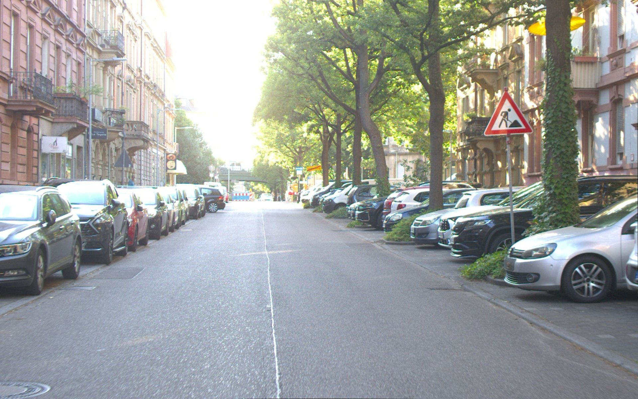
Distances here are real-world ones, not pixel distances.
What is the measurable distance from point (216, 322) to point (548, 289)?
15.8ft

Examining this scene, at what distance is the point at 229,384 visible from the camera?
847 cm

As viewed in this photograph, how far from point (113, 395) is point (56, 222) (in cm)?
838

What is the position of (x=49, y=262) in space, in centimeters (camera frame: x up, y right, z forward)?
(-90, -362, 1539)

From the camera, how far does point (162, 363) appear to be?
9.44 m

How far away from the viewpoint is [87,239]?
60.1 feet

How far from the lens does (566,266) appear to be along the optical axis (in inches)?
574

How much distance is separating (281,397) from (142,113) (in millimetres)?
65125

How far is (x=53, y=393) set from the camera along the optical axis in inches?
324

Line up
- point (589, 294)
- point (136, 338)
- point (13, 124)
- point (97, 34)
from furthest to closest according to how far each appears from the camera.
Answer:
point (97, 34) → point (13, 124) → point (589, 294) → point (136, 338)

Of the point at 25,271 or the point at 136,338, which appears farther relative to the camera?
the point at 25,271

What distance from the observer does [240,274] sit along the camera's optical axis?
19.0m

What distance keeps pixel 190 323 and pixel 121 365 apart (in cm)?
283

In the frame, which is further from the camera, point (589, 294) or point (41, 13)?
point (41, 13)

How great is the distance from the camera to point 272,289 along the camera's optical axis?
52.9 feet

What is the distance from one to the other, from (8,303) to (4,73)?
2273cm

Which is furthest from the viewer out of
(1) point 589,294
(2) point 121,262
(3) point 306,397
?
(2) point 121,262

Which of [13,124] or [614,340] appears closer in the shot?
[614,340]

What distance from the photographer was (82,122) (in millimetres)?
45410

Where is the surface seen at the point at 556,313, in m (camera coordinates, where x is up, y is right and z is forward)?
(-1.40, 2.88, 13.69)

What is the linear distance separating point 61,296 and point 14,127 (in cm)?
2278

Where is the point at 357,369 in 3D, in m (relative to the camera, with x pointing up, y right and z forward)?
(-1.40, 0.33, 9.23)

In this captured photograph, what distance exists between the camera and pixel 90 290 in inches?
639
